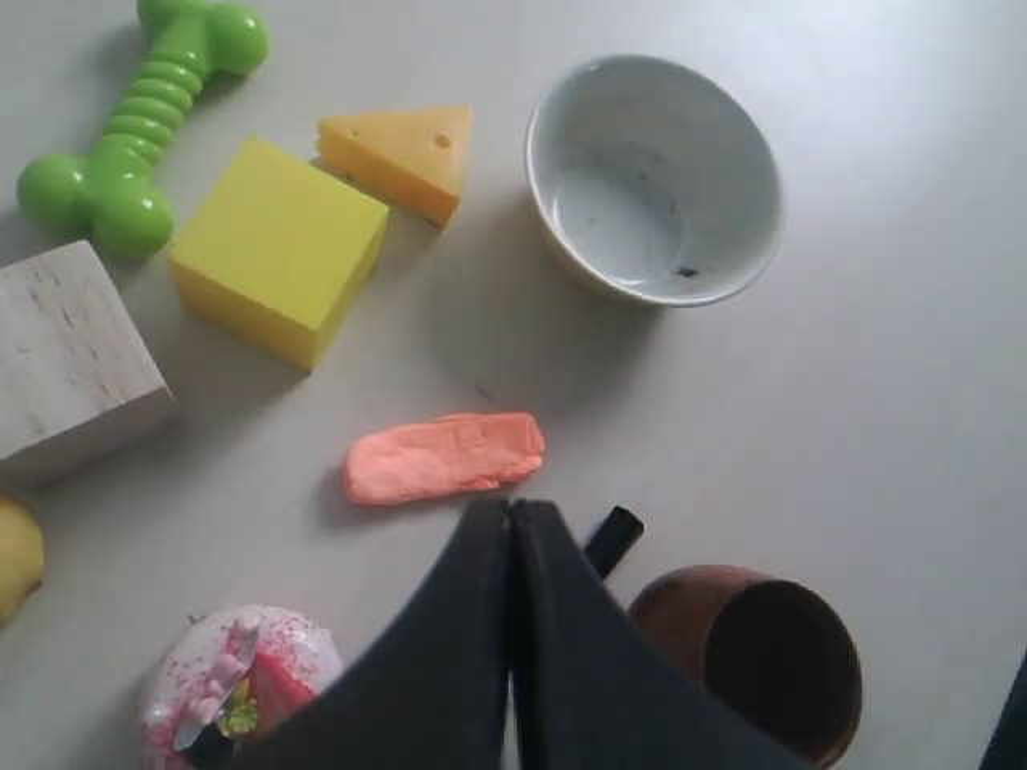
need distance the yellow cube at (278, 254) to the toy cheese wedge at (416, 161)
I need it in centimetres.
8.7
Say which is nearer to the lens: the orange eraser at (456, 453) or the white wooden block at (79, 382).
white wooden block
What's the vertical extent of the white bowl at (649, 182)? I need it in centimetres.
5.1
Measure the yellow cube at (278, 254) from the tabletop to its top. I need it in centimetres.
6.0
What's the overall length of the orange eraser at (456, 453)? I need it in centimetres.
8.7
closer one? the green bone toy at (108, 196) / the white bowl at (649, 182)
green bone toy
